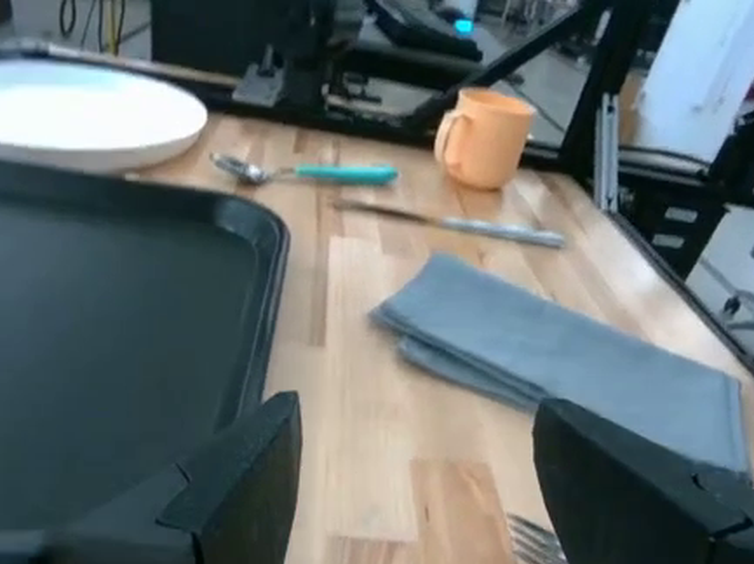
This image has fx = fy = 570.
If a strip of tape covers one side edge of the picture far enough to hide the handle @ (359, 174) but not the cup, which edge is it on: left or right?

left

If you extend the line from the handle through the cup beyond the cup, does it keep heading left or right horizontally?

right

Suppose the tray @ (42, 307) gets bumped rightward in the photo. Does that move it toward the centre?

yes

